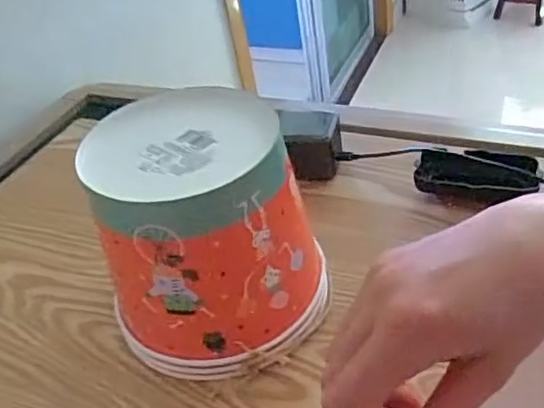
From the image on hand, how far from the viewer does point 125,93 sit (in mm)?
816

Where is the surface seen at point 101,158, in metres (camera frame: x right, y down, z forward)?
(-0.107, -0.028, 0.405)

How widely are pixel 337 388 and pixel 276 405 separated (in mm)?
206

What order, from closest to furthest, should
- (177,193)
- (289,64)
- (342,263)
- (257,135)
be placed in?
(177,193)
(257,135)
(342,263)
(289,64)

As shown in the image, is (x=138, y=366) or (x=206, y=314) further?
(x=138, y=366)

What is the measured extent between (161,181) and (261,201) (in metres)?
0.062

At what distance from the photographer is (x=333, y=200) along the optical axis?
577 mm

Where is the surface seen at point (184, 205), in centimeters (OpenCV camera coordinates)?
(-5.0, 0.1, 36.2)

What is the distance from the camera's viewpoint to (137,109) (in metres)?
0.454

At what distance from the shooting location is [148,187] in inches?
15.06

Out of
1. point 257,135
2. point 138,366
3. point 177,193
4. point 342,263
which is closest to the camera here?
point 177,193

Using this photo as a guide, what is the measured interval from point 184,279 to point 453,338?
0.213 m

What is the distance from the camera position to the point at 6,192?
0.663 metres

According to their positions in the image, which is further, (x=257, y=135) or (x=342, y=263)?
(x=342, y=263)

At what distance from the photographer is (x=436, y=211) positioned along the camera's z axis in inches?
21.29

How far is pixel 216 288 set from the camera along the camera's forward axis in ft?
1.302

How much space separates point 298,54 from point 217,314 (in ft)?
6.972

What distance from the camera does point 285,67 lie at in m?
2.464

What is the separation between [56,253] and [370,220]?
283 millimetres

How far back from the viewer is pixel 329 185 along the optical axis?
592 millimetres

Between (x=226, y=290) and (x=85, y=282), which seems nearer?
(x=226, y=290)

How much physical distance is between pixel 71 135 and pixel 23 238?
0.173 metres

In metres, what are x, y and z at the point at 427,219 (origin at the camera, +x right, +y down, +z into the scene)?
(0.139, 0.014, 0.537)
